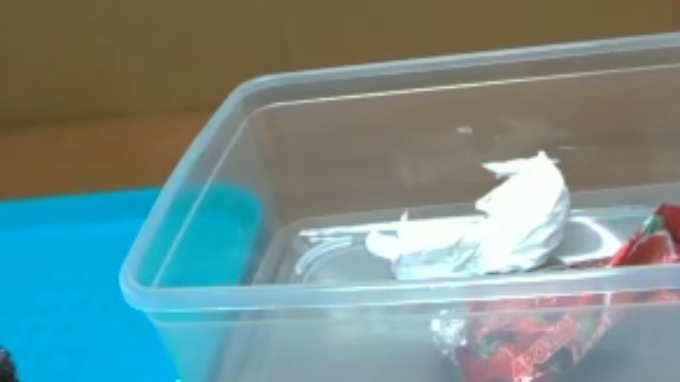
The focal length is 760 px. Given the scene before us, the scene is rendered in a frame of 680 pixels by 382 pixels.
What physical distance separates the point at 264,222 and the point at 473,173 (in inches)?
4.72

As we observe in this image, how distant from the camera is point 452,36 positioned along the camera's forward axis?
60.4 centimetres

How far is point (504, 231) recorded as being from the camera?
385 mm

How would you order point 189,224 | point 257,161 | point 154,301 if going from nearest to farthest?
point 154,301 → point 189,224 → point 257,161

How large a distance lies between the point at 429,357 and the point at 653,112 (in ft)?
0.682

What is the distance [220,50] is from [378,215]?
0.878 feet

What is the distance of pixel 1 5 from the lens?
2.117ft

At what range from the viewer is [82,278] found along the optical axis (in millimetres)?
471

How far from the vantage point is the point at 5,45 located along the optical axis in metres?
0.666

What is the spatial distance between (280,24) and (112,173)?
17.8 cm

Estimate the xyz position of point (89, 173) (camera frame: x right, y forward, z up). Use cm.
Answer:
(-19.5, 60.2, 1.5)

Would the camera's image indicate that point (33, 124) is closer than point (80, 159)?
No

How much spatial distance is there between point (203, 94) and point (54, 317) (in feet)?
0.907

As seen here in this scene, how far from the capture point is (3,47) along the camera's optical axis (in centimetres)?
66.7

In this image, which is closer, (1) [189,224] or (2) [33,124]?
(1) [189,224]

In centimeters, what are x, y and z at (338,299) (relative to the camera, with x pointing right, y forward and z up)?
(0.0, 25.1, -3.5)

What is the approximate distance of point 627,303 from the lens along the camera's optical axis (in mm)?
237

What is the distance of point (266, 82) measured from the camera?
1.328ft

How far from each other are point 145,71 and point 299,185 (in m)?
0.287

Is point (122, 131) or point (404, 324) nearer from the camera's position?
point (404, 324)

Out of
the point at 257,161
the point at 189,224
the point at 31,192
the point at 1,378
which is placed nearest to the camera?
the point at 1,378

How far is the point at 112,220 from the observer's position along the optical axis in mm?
522

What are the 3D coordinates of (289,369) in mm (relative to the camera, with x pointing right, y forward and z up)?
(-17, 279, -63)
